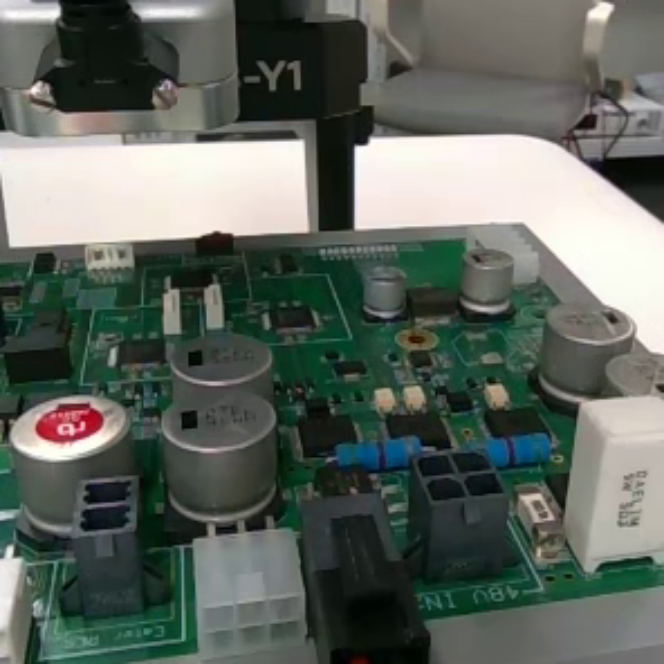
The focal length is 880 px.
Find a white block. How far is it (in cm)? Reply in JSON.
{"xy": [626, 474], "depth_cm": 12.6}
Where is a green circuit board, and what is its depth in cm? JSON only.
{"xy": [333, 286], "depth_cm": 22.4}
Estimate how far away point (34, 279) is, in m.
0.226
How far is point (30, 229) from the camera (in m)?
0.615
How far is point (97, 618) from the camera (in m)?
0.120
